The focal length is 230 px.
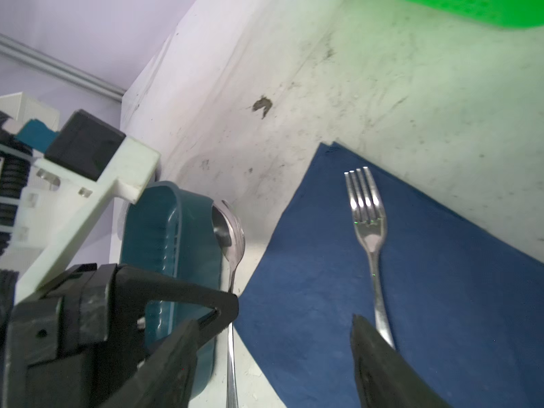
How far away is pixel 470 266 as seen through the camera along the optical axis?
134 millimetres

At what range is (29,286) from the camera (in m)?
0.097

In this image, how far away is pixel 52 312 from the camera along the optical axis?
0.273 ft

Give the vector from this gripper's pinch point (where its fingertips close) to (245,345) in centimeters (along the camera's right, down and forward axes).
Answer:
(-2.5, 8.5, 13.7)

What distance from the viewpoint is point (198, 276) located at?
248mm

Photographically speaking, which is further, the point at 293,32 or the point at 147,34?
the point at 147,34

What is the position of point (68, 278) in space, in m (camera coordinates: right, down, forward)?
(-0.100, 0.034, 0.113)

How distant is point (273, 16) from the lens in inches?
10.76

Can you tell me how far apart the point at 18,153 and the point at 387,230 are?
22.5 cm

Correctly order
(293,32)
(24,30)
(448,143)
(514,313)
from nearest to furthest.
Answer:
(514,313), (448,143), (293,32), (24,30)

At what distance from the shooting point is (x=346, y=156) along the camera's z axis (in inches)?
7.50

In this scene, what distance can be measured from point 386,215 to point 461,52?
113mm

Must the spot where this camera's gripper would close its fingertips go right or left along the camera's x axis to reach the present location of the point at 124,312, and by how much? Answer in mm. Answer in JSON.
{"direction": "left", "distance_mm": 73}

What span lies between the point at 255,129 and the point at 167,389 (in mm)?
244

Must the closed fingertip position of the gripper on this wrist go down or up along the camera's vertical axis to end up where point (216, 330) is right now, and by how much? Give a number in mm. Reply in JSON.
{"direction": "down", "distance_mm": 32}

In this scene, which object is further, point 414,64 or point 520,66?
point 414,64

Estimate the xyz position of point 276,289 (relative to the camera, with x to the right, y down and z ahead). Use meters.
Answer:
(0.005, 0.077, 0.224)

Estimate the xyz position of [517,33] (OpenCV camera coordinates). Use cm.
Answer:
(14.8, -9.6, 13.5)

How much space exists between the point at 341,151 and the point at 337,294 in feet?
0.361

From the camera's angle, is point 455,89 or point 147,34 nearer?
point 455,89

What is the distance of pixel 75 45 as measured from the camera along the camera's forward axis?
20.66 inches

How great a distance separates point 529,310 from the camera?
119 millimetres

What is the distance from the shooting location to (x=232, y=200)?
0.285m

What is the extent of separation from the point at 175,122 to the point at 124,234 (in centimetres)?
20.1

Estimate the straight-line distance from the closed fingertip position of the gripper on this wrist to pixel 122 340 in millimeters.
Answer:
76

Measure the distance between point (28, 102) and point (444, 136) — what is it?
0.635m

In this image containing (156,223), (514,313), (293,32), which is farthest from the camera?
(156,223)
